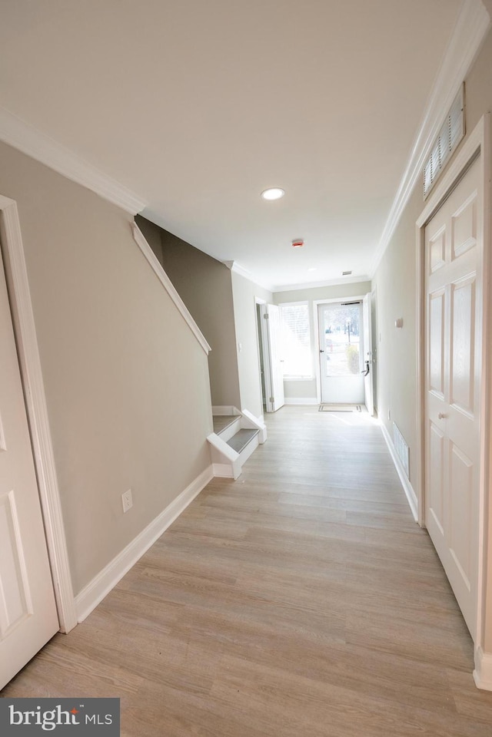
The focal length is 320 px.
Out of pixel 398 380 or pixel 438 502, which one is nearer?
pixel 438 502

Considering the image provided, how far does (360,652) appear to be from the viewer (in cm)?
136

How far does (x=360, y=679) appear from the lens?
1253mm

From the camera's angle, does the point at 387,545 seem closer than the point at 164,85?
No

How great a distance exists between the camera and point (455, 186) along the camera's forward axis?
1386 mm

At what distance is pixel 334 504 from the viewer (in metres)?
2.56

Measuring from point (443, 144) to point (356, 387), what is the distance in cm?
483

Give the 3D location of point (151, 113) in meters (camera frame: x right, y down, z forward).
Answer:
(-0.41, -1.11, 1.37)

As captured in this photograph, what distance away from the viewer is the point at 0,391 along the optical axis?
1.30m

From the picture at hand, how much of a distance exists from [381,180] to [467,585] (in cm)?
234

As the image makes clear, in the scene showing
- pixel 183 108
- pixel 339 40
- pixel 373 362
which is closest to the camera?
pixel 339 40

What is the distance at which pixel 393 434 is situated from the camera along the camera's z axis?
10.8 ft

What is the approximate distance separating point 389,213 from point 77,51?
7.97ft

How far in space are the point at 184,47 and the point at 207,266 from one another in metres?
2.86

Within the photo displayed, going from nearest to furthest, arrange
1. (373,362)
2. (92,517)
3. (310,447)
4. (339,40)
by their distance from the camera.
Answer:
(339,40) < (92,517) < (310,447) < (373,362)

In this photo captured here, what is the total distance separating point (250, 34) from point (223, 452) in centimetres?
291

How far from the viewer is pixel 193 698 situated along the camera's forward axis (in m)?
1.23

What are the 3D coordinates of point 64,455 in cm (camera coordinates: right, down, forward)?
(-90, 43, 156)

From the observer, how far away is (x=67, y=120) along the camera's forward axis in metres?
1.39

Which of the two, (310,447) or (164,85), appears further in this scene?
(310,447)

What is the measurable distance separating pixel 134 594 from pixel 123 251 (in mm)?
2068

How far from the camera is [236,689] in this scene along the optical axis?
1.25 m

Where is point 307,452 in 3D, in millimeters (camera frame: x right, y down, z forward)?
(722, 994, 3725)
